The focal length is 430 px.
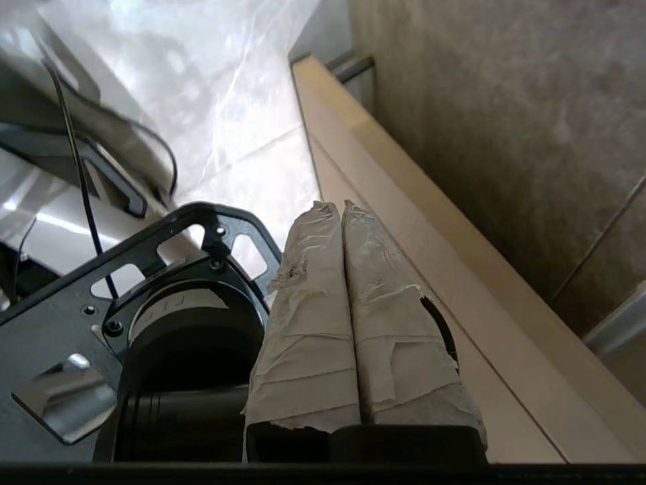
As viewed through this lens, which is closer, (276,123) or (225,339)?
(225,339)

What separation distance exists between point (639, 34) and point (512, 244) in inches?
14.18

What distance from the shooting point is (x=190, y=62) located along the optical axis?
0.65 m

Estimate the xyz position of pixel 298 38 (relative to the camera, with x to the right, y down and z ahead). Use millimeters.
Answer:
(-42, -333, 709)

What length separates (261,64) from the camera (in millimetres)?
710

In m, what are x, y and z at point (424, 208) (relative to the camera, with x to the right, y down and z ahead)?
(0.126, -0.042, 0.550)

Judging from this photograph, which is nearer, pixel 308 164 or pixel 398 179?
pixel 398 179

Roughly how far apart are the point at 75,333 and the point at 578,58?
1.460 ft

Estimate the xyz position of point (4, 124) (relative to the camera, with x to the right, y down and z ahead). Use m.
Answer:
(-0.292, -0.108, 0.381)

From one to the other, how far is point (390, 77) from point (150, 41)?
371mm

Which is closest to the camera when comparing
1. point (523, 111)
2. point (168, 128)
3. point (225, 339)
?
point (225, 339)

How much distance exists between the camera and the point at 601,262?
489 mm

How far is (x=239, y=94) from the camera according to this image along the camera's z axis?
730 millimetres

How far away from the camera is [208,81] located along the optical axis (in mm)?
683

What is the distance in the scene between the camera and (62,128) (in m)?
0.42

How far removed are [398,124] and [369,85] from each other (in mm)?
86

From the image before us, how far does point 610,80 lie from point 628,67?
0.02m

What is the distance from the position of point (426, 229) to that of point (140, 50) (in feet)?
1.52

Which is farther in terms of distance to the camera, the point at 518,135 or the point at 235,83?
the point at 235,83

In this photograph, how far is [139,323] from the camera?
245 mm

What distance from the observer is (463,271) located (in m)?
0.52

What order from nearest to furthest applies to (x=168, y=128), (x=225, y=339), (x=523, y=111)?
(x=225, y=339)
(x=523, y=111)
(x=168, y=128)

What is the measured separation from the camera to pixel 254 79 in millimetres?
721
